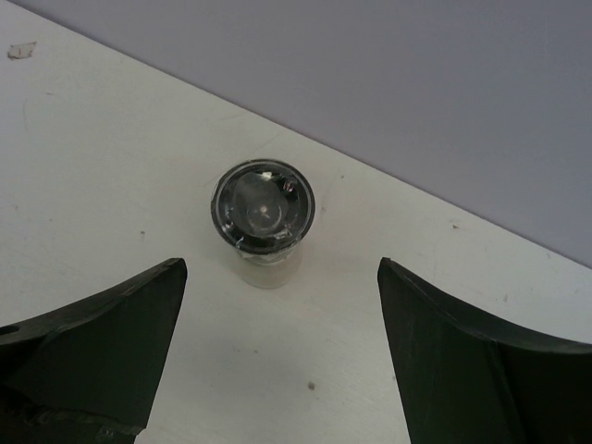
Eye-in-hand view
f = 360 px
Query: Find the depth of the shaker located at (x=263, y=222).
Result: approx. 214mm
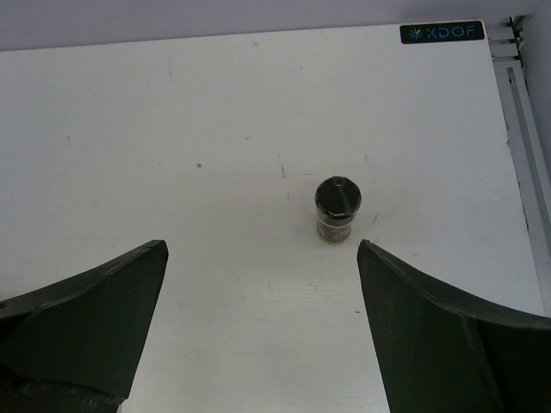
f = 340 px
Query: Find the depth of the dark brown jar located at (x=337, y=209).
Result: approx. 298mm
